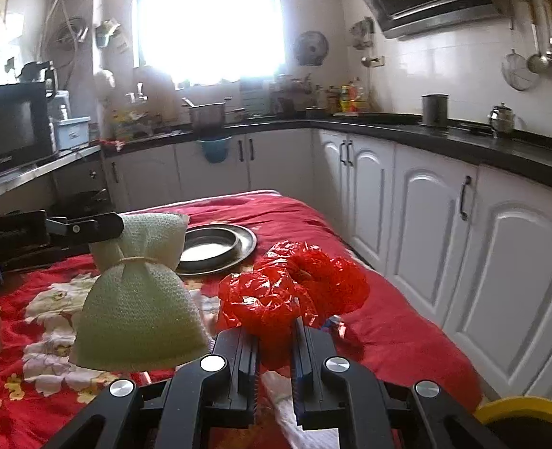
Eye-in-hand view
Q1. Estimate how far from the lens the white scrap located at <314, 446> is. Measure in inches. No need to be exact.
A1. 6 inches

Q2. At what distance from the camera does the crumpled red plastic bag located at <290, 289> appear (inches)? No need to be exact.
A2. 5 inches

Q3. How far from the camera would you say the white cabinets located at <515, 265> is (inches)? No need to be exact.
A3. 21 inches

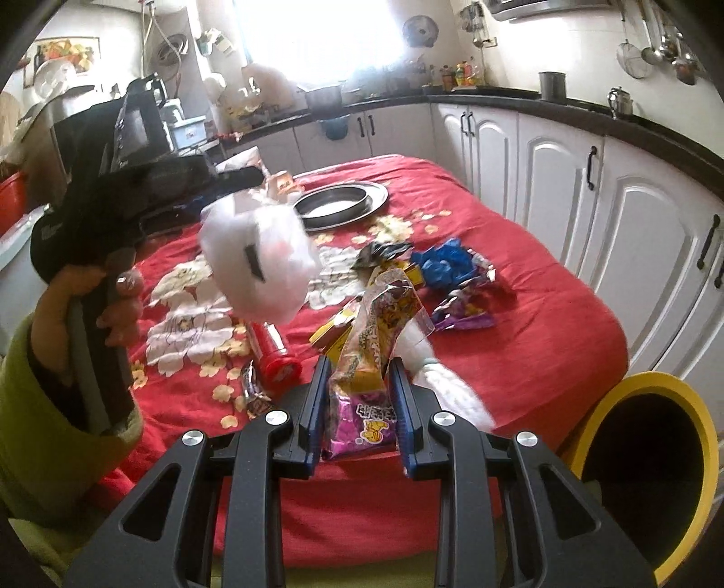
Q4. Estimate how far from the lens the yellow packet located at <337, 328> is. Measure in inches. No need to be exact.
A4. 9 inches

Q5. At what distance from the camera does the blue crumpled wrapper located at <446, 260> appear (inches)? No need to be exact.
A5. 11 inches

Q6. How far from the camera would you say the purple wrapper located at <466, 317> is (inches)? No need to be exact.
A6. 9 inches

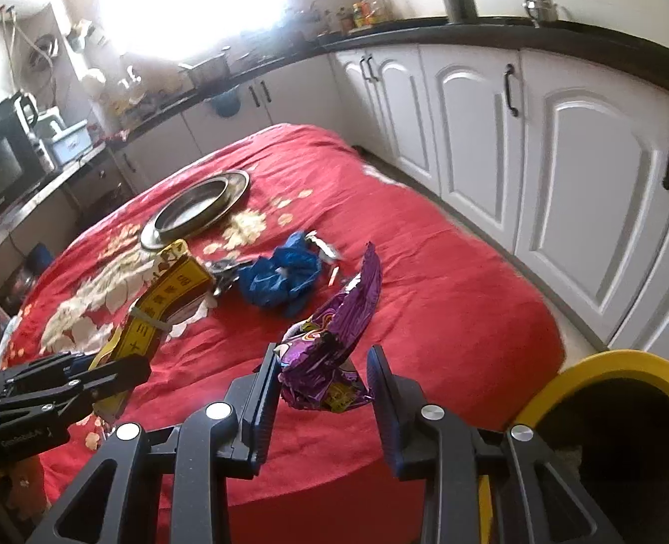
Q7. Estimate how far from the lens the crumpled blue bag located at <278, 275> is. Measure in inches. No need to be exact.
A7. 9 inches

Q8. At what distance from the camera does point <136, 333> appear (inches)? No need to be exact.
A8. 6 inches

Q9. How far from the camera would you say point <525, 366> is (inches)? No need to be exact.
A9. 7 inches

